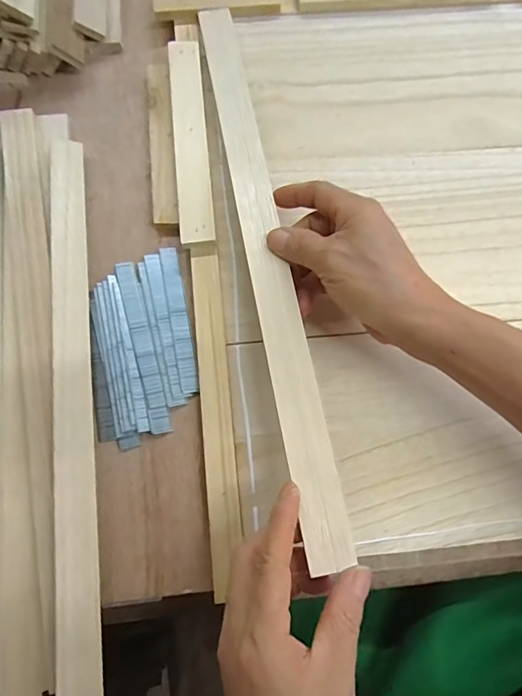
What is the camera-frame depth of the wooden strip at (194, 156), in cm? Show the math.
Edge pixels: (185, 40), (198, 244)
Physical size across the line of sight: about 16.4 cm
Apparent size = sqrt((198 - 185)^2 + (244 - 40)^2) = 204 px
Focal length: about 480 px
Distance from the camera = focal length * physical size / apparent size = 480 * 16.4 / 204 = 38.6 cm
